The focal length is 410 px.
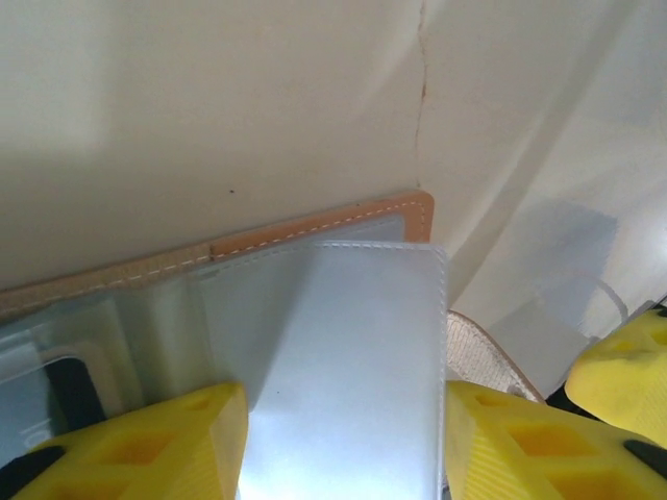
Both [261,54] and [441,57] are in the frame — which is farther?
[441,57]

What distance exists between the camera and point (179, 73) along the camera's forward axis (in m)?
0.064

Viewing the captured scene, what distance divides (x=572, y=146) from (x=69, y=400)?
16.5 cm

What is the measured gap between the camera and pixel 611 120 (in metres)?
0.156

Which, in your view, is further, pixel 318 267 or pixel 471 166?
pixel 471 166

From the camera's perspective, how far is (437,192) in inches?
4.41

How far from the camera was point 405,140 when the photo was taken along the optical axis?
3.85 inches

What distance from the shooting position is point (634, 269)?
0.840ft

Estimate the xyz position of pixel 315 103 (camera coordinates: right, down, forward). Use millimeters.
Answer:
(-4, -28, 80)

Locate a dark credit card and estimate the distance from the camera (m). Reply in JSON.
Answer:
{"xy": [66, 388], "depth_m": 0.068}

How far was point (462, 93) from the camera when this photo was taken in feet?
0.337

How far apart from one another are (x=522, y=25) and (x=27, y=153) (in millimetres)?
114

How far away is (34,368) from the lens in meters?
0.064

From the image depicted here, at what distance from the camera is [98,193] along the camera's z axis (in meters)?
0.064

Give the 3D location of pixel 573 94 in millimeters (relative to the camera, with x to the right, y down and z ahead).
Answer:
(79, -51, 134)

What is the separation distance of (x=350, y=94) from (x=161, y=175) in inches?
1.60

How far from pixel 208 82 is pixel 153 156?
0.050ft

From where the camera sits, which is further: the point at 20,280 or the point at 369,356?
the point at 369,356
